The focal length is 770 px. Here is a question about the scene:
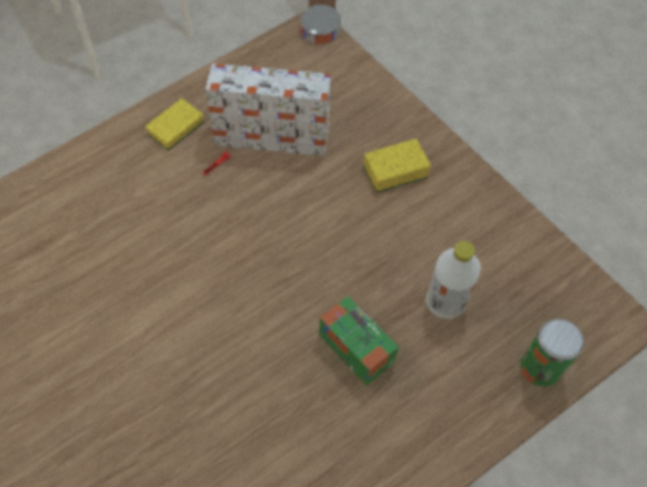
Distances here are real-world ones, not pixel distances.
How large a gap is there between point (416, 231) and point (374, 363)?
0.309m

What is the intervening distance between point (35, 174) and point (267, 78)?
1.605 ft

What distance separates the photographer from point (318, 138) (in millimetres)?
1457

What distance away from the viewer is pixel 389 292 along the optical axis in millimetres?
1352

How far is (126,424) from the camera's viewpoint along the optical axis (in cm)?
121.5

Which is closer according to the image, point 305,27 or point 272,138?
point 272,138

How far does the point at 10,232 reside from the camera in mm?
1397

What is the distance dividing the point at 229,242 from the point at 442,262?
1.295 ft

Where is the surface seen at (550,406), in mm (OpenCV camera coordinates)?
(360, 260, 1253)

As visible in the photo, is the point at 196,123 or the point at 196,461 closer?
the point at 196,461

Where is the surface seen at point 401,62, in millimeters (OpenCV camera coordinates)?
(279, -655, 2871)

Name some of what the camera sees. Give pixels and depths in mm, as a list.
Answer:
- sponge (396, 166): 1444 mm
- bottle (454, 280): 1224 mm
- can (320, 24): 1635 mm

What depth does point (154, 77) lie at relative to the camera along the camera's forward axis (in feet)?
9.245

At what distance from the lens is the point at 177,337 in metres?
1.297

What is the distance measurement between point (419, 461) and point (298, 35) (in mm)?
930

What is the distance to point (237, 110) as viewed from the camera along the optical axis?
141.4 cm

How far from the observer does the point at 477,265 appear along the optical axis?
4.042 ft
